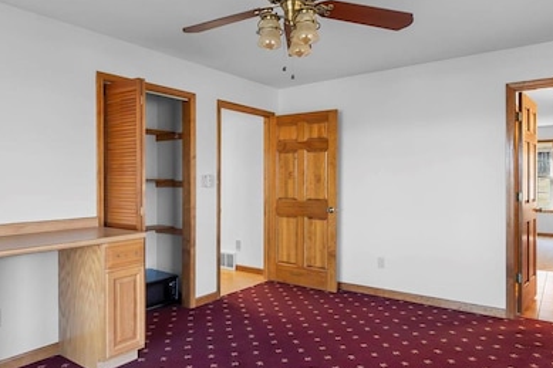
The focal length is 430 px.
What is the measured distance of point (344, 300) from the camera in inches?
180

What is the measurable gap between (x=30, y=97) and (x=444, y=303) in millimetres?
4047

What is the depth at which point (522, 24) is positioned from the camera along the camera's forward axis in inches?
131

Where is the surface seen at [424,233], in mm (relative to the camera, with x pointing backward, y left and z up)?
(-4456, -1515, -508)

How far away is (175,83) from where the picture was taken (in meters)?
4.17

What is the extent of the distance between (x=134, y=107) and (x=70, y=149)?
1.91 feet

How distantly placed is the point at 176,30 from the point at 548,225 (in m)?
9.64

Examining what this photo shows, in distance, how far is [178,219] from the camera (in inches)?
192

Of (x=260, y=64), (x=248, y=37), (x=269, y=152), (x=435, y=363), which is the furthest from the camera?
(x=269, y=152)

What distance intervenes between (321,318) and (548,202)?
8.23 m

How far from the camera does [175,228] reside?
15.8 ft

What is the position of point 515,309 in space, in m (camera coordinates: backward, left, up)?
(-3.97, -2.18, -1.14)

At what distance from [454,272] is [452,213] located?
571 mm

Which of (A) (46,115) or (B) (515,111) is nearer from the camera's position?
(A) (46,115)

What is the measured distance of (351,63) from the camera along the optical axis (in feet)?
14.4

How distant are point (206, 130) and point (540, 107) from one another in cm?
545

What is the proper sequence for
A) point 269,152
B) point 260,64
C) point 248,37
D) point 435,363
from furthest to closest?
point 269,152
point 260,64
point 248,37
point 435,363

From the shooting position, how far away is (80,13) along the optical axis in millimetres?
3094

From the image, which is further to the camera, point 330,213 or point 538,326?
point 330,213

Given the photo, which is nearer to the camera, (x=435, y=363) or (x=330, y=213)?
(x=435, y=363)

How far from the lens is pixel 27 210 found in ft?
10.0

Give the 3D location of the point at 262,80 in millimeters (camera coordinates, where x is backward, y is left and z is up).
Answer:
(-5073, 167, 1216)

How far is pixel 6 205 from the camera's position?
2940mm
